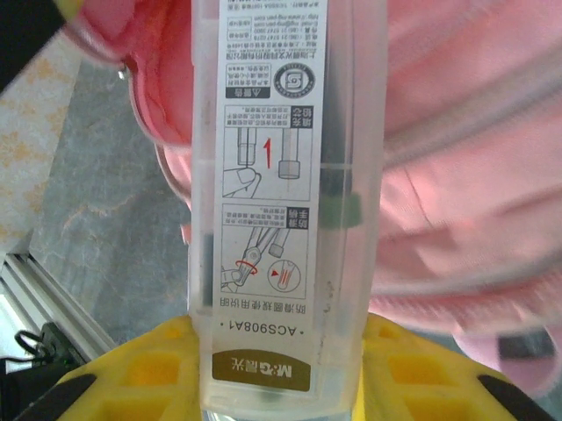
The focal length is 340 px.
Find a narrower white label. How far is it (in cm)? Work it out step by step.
Position in the image: (272, 39)
Edge pixels: (216, 178), (319, 182)
Size in the image = √((319 - 216)² + (182 - 178)²) = 103 px
Real size ≈ 2.4 cm
Distance = focal length × real size / size in the image = 340 × 2.4 / 103 = 7.9 cm
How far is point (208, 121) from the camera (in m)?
0.080
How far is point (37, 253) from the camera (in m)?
0.531
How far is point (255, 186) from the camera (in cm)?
7.8
